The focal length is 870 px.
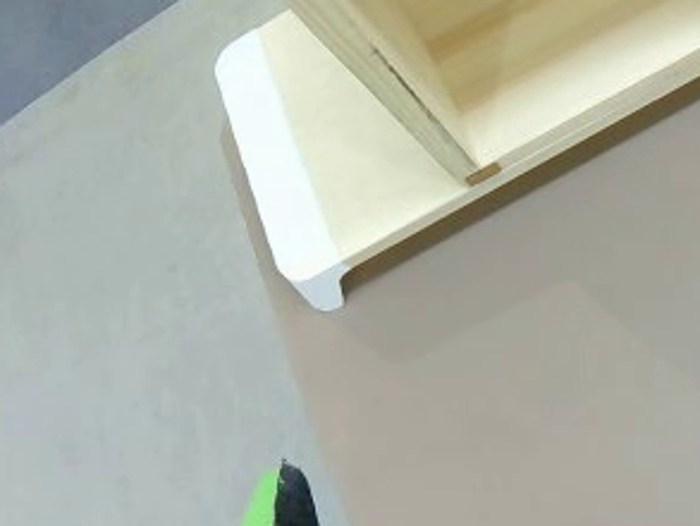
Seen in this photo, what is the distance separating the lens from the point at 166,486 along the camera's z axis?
152.7 centimetres

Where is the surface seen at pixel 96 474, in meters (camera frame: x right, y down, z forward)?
(-0.496, 0.408, 1.603)

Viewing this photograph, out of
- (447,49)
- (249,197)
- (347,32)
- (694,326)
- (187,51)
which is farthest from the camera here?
(187,51)

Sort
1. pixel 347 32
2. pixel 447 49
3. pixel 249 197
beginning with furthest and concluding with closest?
1. pixel 249 197
2. pixel 447 49
3. pixel 347 32

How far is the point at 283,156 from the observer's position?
0.55 metres

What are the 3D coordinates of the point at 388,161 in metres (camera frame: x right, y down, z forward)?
(0.023, -0.061, 0.521)

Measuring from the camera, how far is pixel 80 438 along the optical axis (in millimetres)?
1639

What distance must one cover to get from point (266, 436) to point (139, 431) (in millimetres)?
279

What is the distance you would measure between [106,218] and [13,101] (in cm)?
49.8

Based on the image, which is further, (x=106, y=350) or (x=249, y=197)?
(x=106, y=350)

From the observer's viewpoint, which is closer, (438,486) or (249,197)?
(438,486)

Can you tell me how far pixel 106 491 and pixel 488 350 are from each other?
4.133 ft

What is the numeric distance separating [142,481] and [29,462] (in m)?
0.31

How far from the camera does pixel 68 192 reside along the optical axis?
1.81m

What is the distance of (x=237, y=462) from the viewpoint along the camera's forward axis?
4.840 ft

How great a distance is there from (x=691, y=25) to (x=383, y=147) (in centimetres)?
19.8

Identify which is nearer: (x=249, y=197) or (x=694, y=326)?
(x=694, y=326)

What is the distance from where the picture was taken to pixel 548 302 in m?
0.51

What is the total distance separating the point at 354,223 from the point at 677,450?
0.23m

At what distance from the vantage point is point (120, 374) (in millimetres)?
1633

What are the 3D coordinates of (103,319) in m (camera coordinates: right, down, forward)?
(-0.491, 0.113, 1.678)

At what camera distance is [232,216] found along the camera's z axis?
159.8 cm

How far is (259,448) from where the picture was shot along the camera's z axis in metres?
1.46
